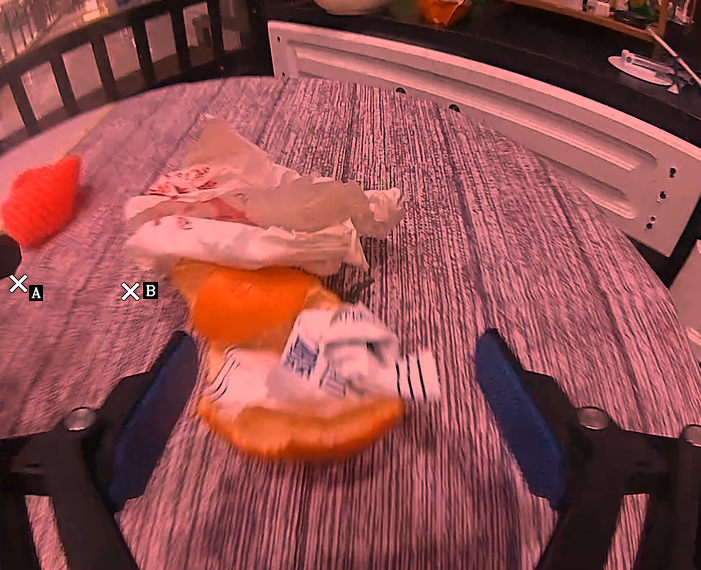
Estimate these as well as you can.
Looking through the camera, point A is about 239 millimeters away.
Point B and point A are 115 millimeters apart.
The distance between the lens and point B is 234 millimeters.
